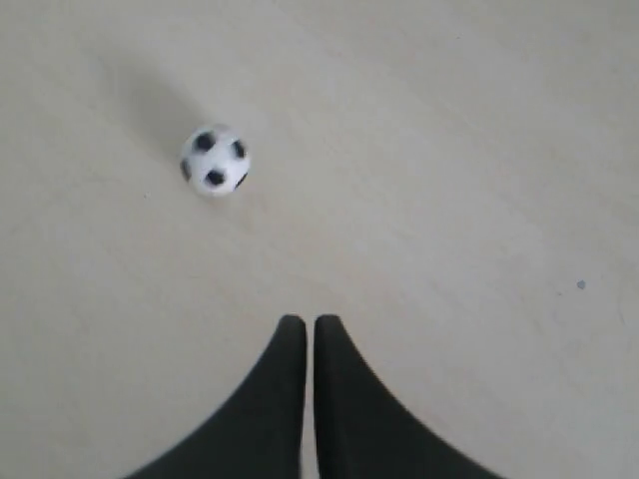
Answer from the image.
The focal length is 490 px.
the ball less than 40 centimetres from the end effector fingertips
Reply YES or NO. YES
